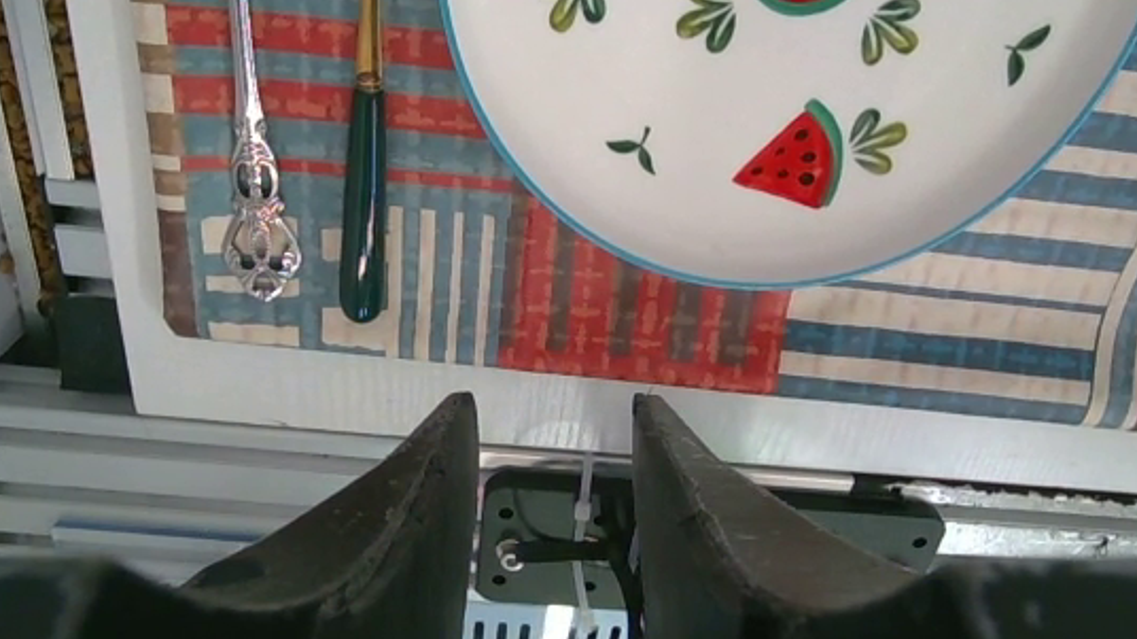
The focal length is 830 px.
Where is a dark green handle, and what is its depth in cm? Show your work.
Location: (368, 200)
Endpoints: (363, 90), (363, 321)
Apparent size = 321 - 90 = 231 px
Real size ~ 8.1 cm
Depth = focal length * real size / apparent size = 830 * 8.1 / 231 = 29.1 cm
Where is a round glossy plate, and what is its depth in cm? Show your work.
Location: (766, 37)
Endpoints: (452, 42), (1129, 42)
Apparent size = 1129 - 452 = 677 px
Real size ~ 20.0 cm
Depth = focal length * real size / apparent size = 830 * 20.0 / 677 = 24.5 cm
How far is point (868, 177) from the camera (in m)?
0.27
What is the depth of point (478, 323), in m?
0.30
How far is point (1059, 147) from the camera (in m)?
0.26
